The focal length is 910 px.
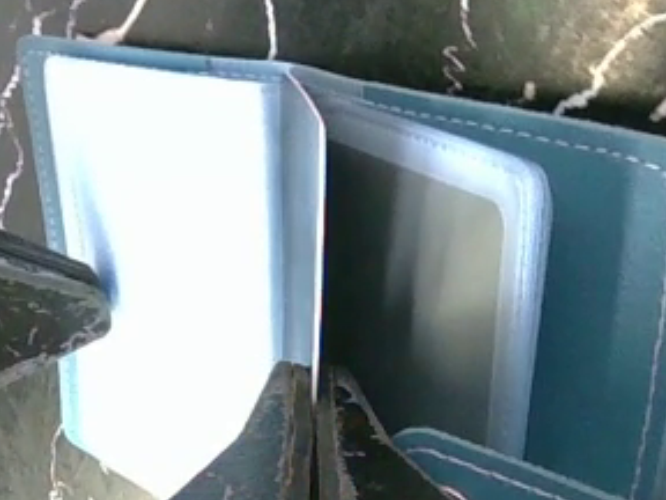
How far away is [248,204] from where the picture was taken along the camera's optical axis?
16.4 cm

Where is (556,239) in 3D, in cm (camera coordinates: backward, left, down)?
(-12.7, -3.1, -0.1)

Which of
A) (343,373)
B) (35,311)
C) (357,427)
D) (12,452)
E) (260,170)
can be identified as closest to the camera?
(357,427)

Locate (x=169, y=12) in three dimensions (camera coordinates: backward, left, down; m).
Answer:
(-0.182, 0.033, -0.047)

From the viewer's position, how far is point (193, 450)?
0.640ft

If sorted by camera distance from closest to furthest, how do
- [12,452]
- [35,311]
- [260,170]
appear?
1. [260,170]
2. [35,311]
3. [12,452]

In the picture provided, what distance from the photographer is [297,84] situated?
15.1 cm

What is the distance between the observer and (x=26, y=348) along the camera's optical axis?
0.187 metres

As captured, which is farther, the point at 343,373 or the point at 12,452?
the point at 12,452

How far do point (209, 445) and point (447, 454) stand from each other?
0.276 feet

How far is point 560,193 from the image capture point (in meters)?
0.124

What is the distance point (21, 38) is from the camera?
0.651 ft

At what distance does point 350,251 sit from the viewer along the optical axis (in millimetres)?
147

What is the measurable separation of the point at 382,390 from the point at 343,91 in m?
0.049

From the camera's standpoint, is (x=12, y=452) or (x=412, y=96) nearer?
(x=412, y=96)

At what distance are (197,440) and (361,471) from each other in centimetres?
10.4

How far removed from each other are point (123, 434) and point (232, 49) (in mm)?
94

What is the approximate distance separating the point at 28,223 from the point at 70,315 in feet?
0.170

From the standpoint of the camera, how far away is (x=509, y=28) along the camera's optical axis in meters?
0.138

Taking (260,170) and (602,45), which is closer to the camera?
(602,45)

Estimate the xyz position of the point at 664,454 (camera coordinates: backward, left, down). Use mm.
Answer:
(-118, -43, 27)

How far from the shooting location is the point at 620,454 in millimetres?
123

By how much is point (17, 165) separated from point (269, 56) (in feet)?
0.298
